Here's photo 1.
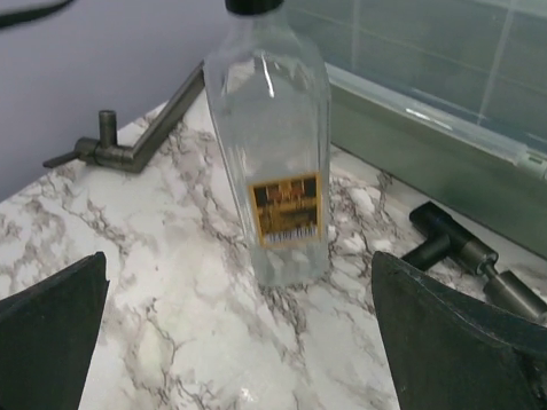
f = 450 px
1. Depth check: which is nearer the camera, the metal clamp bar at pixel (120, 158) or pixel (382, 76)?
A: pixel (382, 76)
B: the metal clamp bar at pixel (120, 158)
A
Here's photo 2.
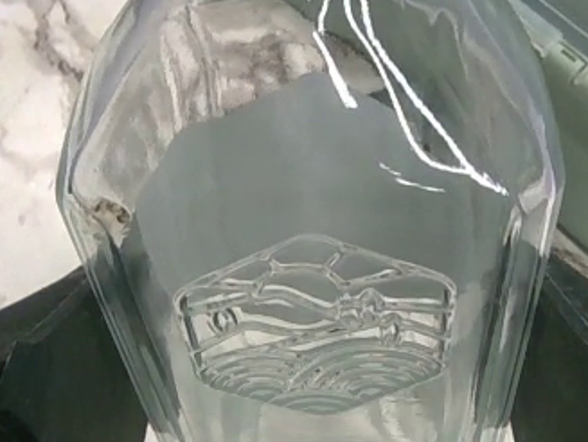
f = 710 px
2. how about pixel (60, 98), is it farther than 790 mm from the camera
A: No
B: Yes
A
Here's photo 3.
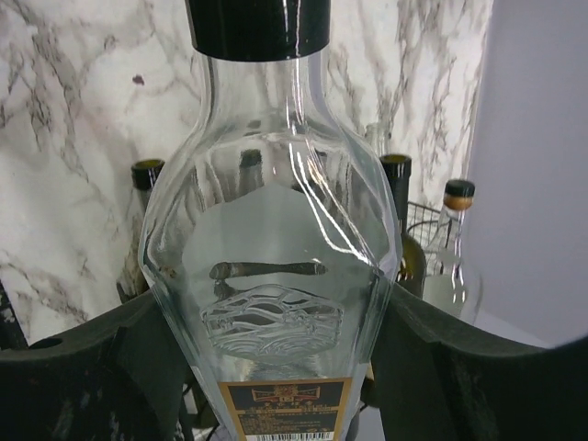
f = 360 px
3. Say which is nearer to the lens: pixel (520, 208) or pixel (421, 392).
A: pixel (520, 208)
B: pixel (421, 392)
B
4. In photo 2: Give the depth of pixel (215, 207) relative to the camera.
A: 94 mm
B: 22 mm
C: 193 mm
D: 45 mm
A
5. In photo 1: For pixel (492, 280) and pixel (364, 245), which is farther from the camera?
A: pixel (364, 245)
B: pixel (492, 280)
A
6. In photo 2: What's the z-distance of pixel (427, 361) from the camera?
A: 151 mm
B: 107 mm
B
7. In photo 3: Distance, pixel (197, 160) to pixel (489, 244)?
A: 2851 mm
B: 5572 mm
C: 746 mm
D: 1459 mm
C
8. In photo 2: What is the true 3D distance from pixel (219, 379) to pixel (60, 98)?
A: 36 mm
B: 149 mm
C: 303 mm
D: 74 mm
C
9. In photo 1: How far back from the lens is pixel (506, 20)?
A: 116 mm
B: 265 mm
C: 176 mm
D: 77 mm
B
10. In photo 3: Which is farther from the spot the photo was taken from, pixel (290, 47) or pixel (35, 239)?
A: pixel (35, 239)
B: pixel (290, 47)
A
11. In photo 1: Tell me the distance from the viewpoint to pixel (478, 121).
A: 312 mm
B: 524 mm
A
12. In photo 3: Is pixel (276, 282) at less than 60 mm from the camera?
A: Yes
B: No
B
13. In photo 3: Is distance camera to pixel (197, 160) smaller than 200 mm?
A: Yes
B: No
A
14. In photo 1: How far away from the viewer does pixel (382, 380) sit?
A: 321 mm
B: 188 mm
A
